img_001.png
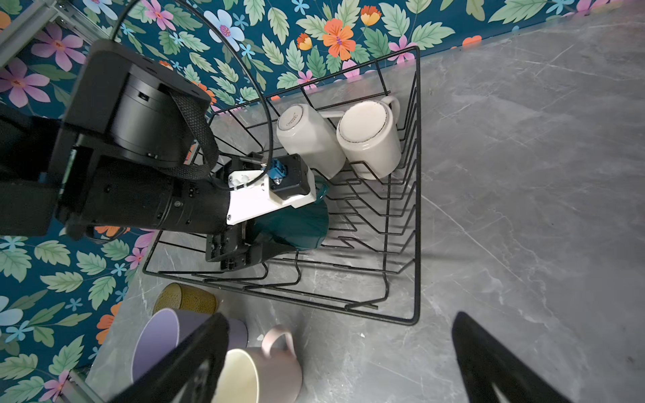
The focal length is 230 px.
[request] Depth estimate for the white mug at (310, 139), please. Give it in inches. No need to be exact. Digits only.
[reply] 13
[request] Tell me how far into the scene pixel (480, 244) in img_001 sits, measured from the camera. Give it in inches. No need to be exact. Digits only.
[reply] 11
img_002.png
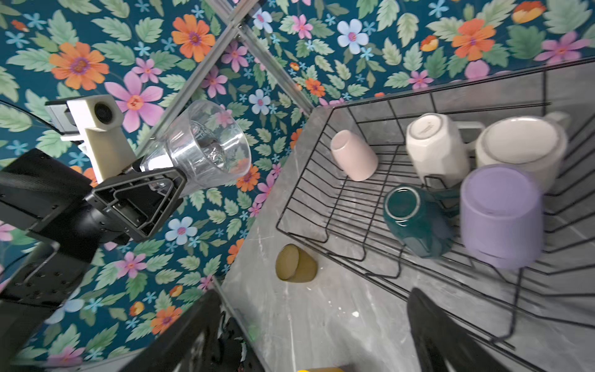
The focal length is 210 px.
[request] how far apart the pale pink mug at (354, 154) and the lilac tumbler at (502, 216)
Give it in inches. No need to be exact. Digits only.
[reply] 11
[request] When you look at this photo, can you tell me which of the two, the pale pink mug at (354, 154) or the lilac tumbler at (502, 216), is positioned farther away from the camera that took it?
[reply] pale pink mug
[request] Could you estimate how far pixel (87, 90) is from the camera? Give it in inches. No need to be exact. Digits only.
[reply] 20
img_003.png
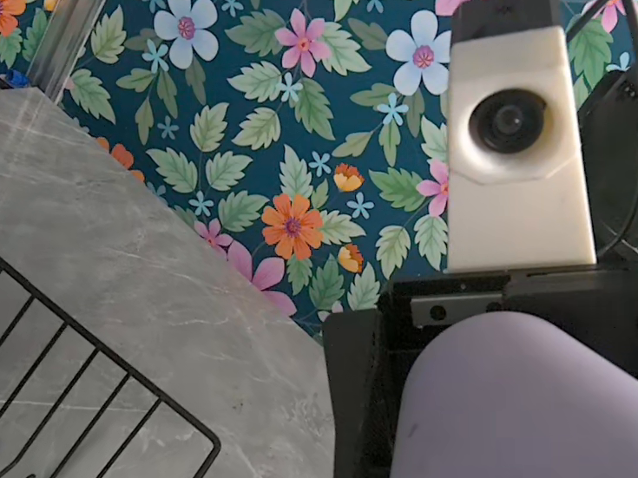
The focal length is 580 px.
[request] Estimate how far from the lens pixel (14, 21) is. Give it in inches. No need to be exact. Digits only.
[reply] 29
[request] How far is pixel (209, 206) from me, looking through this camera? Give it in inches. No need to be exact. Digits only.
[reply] 32
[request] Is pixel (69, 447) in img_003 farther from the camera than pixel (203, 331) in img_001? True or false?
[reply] true
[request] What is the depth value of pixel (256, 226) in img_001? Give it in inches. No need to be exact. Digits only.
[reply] 10
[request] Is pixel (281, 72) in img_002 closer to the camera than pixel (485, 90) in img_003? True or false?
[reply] false
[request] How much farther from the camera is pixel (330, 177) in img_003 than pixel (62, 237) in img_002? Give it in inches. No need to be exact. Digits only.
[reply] 20
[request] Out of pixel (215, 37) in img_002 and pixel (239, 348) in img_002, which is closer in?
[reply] pixel (239, 348) in img_002
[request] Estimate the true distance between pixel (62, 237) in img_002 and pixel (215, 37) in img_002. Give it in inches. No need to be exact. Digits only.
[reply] 25
